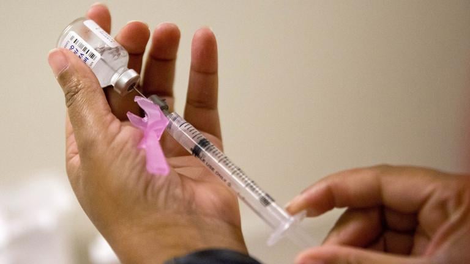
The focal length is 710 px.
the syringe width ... 0.9 centimetres
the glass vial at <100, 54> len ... 4.3 centimetres
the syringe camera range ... 31.9 centimetres
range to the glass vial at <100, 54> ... 33.6 centimetres
